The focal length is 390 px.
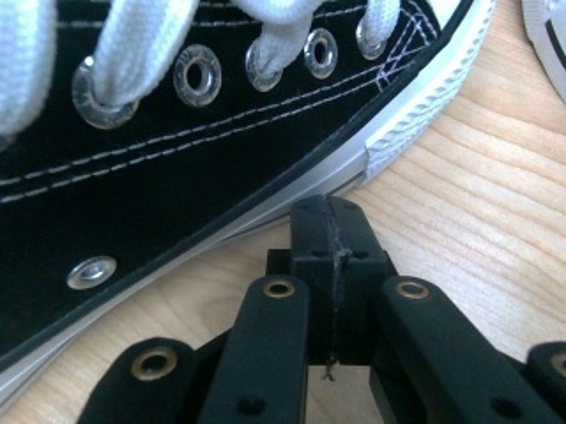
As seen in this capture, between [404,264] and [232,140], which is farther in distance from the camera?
[404,264]

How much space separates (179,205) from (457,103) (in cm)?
11.3

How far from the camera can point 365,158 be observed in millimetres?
115

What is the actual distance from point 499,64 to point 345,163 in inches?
3.85

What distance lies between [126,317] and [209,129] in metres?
0.06

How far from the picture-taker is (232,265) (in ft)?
0.37

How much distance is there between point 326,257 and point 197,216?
0.03m

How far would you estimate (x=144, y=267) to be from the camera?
0.08 metres

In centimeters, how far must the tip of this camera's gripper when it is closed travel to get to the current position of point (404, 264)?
2.8

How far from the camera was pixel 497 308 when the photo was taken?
0.11m

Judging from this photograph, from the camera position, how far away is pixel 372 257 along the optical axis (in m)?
0.08

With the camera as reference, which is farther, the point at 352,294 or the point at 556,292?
the point at 556,292

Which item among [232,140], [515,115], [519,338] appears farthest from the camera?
[515,115]

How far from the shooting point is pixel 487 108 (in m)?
0.14

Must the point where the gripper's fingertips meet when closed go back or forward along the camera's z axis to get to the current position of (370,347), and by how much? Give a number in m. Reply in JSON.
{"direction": "back", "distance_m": 0.030}

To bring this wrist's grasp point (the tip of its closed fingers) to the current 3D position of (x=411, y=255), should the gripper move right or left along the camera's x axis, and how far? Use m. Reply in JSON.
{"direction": "right", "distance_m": 0.030}

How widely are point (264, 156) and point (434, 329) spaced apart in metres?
0.05

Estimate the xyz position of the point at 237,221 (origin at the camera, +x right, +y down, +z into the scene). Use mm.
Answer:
(-12, 3, 99)

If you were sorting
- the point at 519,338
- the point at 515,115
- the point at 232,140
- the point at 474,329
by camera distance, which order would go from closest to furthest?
the point at 474,329, the point at 232,140, the point at 519,338, the point at 515,115

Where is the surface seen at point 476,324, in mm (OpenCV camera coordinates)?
(55, 32, 109)

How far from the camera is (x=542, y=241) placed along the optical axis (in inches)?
4.79

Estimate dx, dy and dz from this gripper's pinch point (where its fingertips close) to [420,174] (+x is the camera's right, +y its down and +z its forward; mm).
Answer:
(37, -21, 16)

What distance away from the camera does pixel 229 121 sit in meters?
0.08

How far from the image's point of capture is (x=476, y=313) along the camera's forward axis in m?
0.11

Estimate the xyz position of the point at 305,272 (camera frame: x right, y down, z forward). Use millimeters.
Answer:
(4, 12, 78)

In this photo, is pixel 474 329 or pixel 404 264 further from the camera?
pixel 404 264

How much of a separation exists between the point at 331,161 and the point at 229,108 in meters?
0.04
